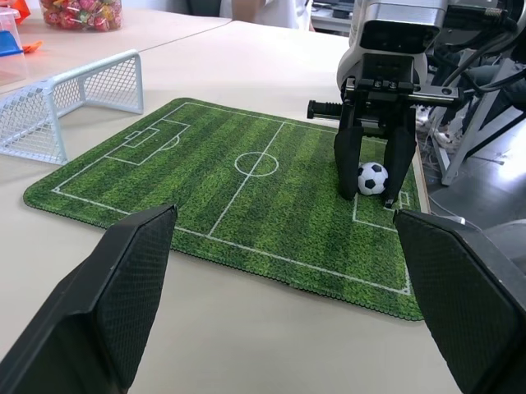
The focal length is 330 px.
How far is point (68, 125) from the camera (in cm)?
27.1
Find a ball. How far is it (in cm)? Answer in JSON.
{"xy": [371, 177], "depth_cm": 21.4}
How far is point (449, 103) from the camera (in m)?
0.220
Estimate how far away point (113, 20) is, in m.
0.597
